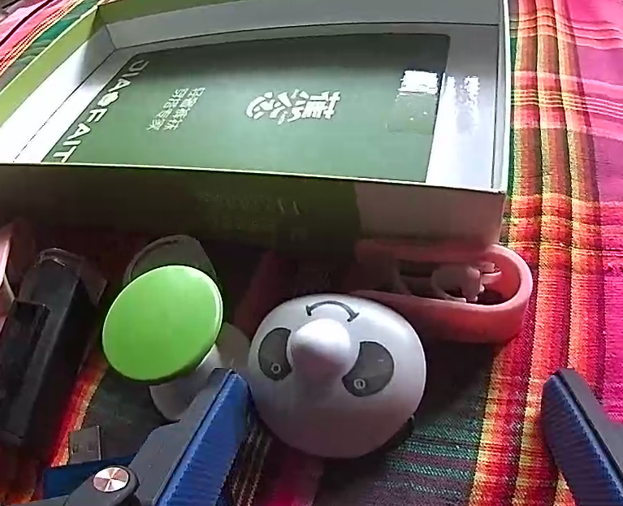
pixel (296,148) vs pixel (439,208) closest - pixel (439,208)
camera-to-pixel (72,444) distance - 12.8 centimetres
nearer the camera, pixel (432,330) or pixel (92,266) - pixel (432,330)
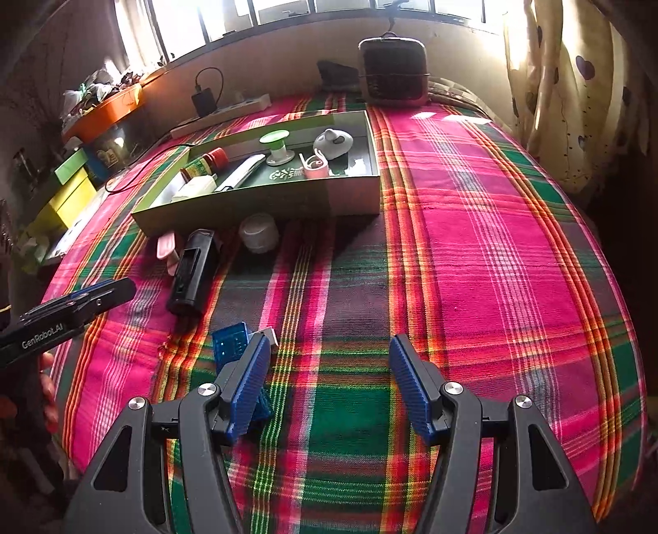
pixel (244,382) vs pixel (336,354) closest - pixel (244,382)
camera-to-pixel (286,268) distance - 17.0 centimetres
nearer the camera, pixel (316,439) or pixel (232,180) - pixel (316,439)
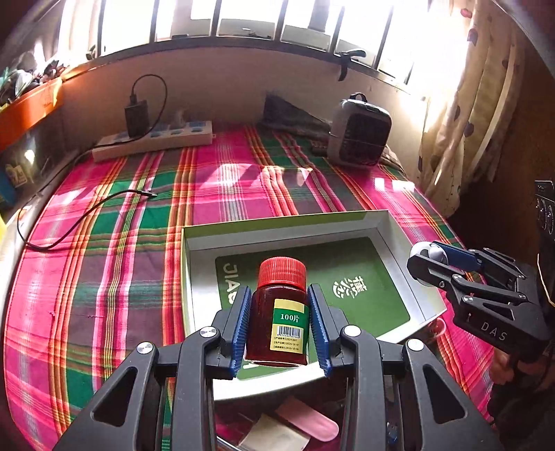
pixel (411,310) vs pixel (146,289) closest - pixel (146,289)
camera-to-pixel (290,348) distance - 8.7 centimetres
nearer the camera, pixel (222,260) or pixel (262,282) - pixel (262,282)
